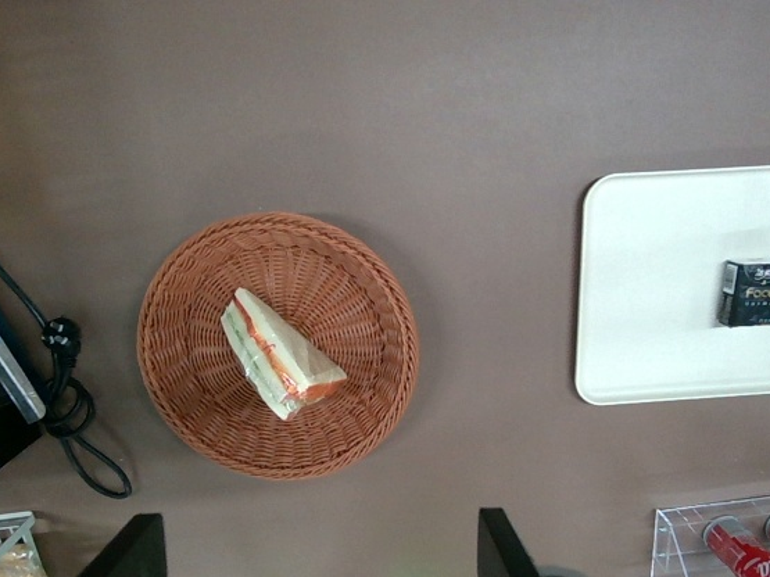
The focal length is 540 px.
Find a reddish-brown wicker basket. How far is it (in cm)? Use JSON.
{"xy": [194, 382], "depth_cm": 60.6}
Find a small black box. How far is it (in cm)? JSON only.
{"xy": [749, 294], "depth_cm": 58.7}
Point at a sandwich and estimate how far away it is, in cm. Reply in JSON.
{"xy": [278, 354], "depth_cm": 51.6}
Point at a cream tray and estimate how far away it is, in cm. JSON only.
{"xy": [652, 319], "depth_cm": 61.6}
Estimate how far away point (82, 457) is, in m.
0.646
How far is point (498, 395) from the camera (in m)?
0.640
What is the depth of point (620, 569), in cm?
71.8
